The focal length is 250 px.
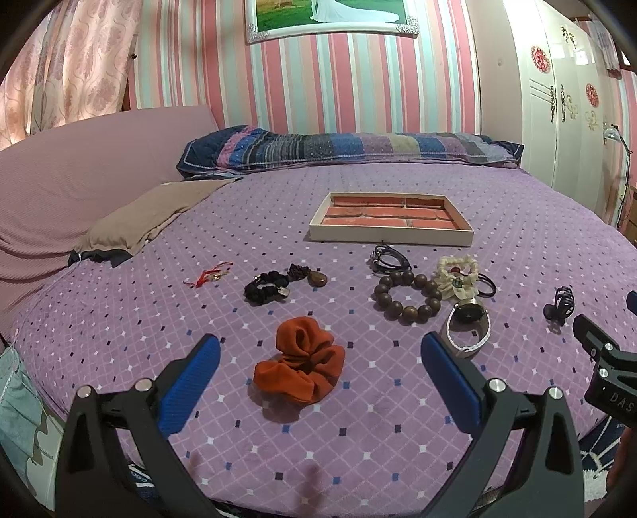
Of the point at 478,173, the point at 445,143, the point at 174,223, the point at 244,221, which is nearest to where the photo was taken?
the point at 244,221

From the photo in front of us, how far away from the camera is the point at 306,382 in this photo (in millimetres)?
197

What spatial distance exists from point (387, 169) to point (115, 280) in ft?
3.711

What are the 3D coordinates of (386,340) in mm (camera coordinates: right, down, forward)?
(80, 93, 272)

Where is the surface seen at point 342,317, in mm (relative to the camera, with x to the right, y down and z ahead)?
(29, 71, 305)

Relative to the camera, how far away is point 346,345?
0.271m

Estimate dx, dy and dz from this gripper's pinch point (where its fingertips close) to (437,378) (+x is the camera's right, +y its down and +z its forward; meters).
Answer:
(0.051, 0.016, -0.042)

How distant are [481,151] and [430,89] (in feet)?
2.437

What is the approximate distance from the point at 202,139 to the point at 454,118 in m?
1.976

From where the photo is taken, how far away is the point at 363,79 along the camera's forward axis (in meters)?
1.510

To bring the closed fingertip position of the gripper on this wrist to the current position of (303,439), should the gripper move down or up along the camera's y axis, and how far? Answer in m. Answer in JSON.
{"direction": "down", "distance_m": 0.133}

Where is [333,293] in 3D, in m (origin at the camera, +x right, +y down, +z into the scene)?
(0.020, 0.046, 0.351)

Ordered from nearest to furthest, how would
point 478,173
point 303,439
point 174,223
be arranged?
point 303,439 < point 174,223 < point 478,173

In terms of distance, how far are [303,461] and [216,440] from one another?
0.295 ft

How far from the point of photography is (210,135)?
144.1 centimetres

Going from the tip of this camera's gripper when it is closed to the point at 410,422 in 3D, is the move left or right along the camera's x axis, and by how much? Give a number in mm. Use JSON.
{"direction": "right", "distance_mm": 88}

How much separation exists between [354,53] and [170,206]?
1.753 m

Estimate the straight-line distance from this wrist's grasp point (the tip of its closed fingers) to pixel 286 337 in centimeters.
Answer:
10.7

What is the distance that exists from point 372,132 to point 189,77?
1.595m

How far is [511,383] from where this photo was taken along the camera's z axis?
19.1 cm

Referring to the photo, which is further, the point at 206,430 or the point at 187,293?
the point at 187,293

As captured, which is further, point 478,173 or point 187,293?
point 478,173

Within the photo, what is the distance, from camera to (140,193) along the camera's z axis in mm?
968

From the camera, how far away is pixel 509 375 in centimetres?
20.0

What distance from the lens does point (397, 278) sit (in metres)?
0.347

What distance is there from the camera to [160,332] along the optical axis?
29.3cm
